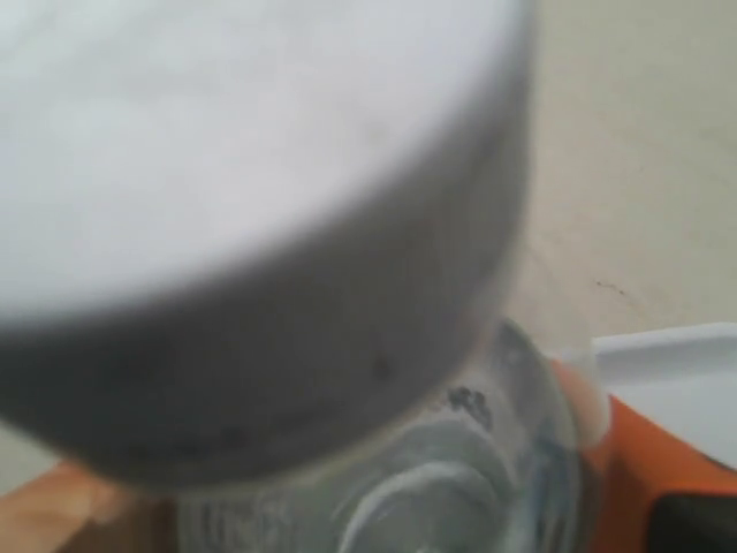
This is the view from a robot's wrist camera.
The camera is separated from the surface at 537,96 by 33.6 cm.
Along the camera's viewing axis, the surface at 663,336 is 24.0 cm out.
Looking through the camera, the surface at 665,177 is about 29.1 cm away.
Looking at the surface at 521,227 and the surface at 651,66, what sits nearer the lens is the surface at 521,227.
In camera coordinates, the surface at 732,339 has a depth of 23.4 cm.
